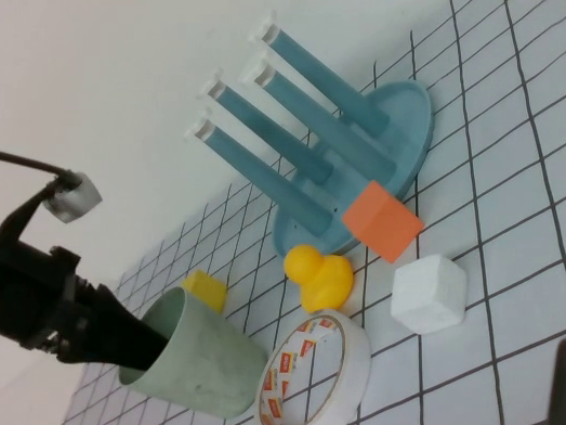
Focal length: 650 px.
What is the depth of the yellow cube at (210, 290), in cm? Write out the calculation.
Actual span ~ 3.7 cm
Opposite edges: (189, 275), (224, 300)
Span in the image = sqrt((224 - 189)**2 + (300 - 275)**2) = 43 px
Depth = focal length * actual span / span in the image = 650 * 3.7 / 43 = 55.9 cm
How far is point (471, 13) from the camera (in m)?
0.519
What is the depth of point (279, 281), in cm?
50.8
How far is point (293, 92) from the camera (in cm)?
43.4
